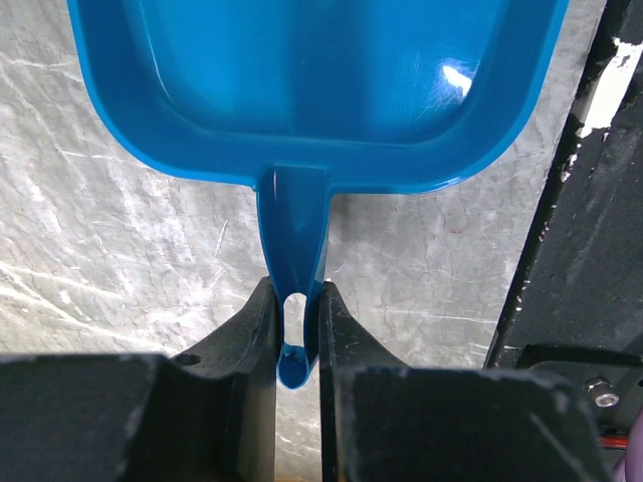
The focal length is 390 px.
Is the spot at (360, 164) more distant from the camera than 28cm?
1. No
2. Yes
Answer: 1. No
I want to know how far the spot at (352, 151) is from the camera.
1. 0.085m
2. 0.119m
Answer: 2. 0.119m
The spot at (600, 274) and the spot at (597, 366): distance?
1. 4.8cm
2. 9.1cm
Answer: 1. 4.8cm
